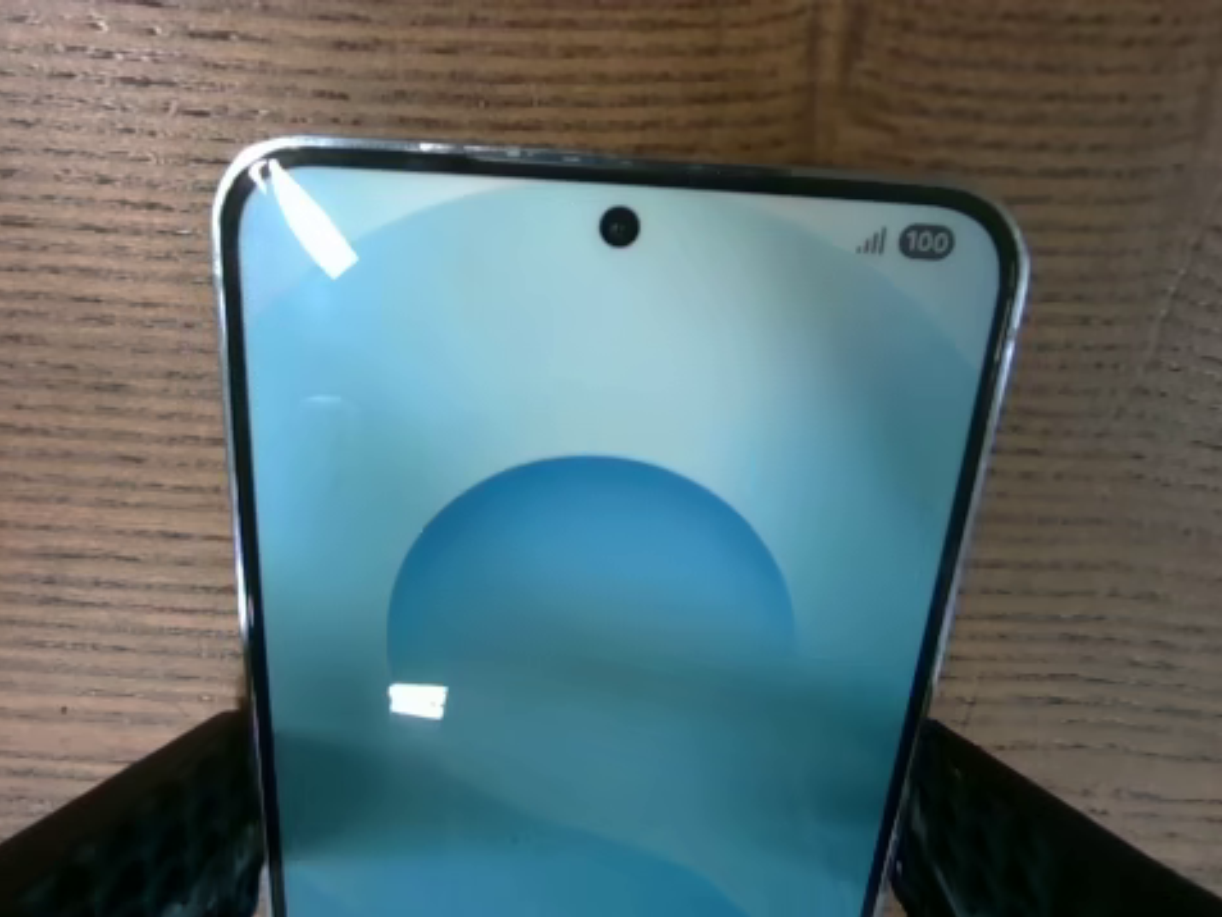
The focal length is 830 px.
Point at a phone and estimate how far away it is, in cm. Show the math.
Pixel: (613, 375)
Edges: (236, 530), (964, 530)
Apparent size = 964 - 236 = 728 px
Physical size: about 6.8 cm
Distance from the camera = focal length * physical size / apparent size = 830 * 6.8 / 728 = 7.8 cm
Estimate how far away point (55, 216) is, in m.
0.078
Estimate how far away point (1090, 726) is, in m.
0.095
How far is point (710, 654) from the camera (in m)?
0.081
